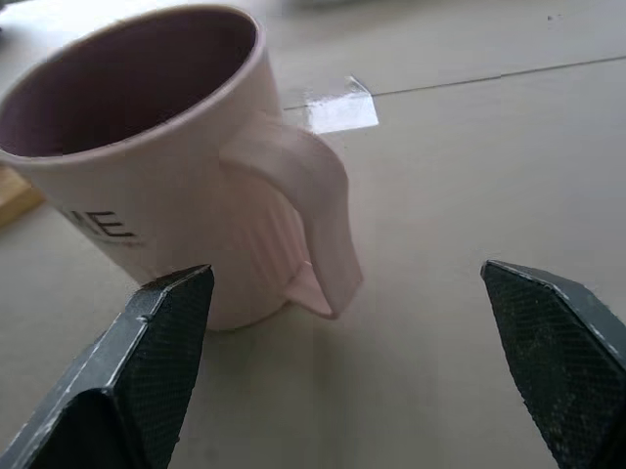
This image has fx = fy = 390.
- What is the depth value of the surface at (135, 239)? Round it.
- 11 cm
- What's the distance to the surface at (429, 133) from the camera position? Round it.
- 20 cm
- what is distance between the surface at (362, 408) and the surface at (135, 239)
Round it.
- 9 cm
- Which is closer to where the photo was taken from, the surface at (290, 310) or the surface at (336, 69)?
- the surface at (290, 310)
